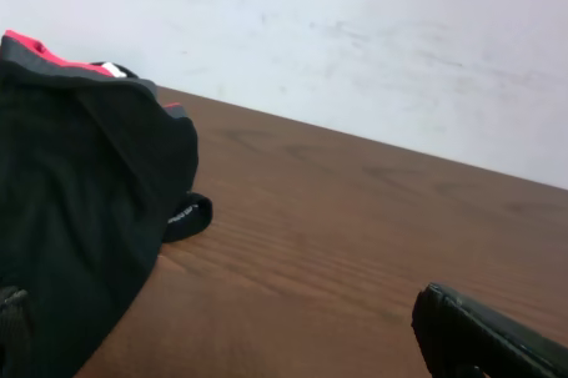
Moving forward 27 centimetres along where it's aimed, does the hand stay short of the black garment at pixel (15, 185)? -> Nope.
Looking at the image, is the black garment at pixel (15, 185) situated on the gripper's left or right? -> Left.
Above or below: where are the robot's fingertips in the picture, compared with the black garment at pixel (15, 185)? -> Below.
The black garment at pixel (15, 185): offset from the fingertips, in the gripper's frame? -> Left 15.7 centimetres, down 7.6 centimetres, forward 19.4 centimetres.
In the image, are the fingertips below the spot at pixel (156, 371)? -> Nope.
